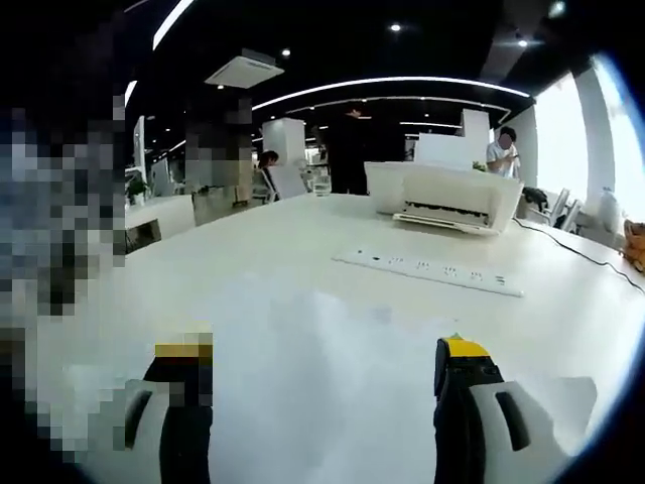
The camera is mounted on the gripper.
Can you estimate how far point (296, 334) is from point (351, 220), in centimetres?
From point (351, 220) to point (296, 334) it is 39.4 centimeters.
Can you estimate how far point (358, 348) is from point (415, 186), in centimetres?
From point (415, 186) to point (358, 348) it is 47.2 centimeters.
Can you estimate how far point (248, 256) is from point (395, 229), in centimetres?
From point (395, 229) to point (248, 256) it is 31.1 centimeters.
Which is the far one, point (351, 220) or point (395, 229)?
Given point (351, 220) and point (395, 229), the farther one from the lens is point (351, 220).
camera to point (358, 348) distance pls
(Unit: centimetres)
Point (358, 348) lies at roughly 16.0 centimeters from the camera.
farther from camera: point (296, 334) or point (415, 186)?
Of point (296, 334) and point (415, 186), the more distant from the viewpoint is point (415, 186).
How far into the scene is point (248, 256), counting from the camera, in centimetres?
The estimated depth of point (248, 256) from the camera is 34.7 centimeters.
